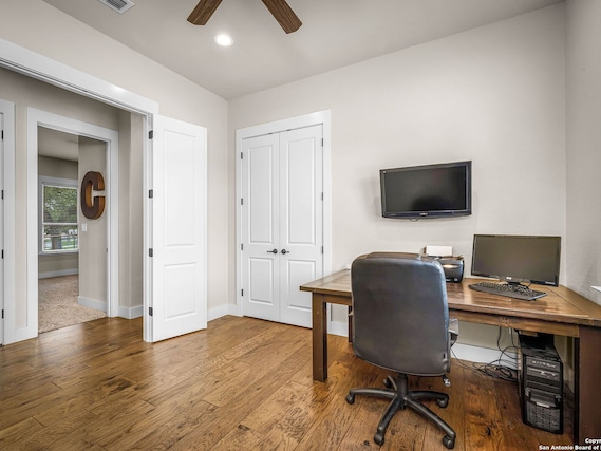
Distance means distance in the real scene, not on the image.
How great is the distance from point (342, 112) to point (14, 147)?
11.6 feet

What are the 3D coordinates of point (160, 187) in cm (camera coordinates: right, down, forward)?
(-152, -41, 304)

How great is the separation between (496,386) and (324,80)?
3.32 m

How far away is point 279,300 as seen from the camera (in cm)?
362

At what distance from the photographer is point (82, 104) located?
3.55 m

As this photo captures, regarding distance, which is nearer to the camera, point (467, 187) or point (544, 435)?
point (544, 435)

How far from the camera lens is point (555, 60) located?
2344mm

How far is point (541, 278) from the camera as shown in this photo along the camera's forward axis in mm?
1921

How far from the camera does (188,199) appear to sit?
331cm

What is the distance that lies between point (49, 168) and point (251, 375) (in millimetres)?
7557

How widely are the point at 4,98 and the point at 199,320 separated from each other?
3.11 m

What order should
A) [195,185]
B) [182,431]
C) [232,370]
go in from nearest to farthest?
[182,431], [232,370], [195,185]

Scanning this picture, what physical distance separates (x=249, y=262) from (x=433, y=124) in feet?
8.73

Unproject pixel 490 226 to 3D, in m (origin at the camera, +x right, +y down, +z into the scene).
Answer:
(1.64, 0.01, 2.55)

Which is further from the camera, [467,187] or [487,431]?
[467,187]

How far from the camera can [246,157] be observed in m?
3.86

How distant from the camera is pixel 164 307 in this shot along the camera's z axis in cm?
305

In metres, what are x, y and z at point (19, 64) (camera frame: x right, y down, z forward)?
(-2.08, -1.19, 2.05)

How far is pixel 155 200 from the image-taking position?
3.00 meters

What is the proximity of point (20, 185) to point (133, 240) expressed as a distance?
1268 mm

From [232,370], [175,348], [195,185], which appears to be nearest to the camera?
[232,370]

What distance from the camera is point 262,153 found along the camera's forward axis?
3725 mm
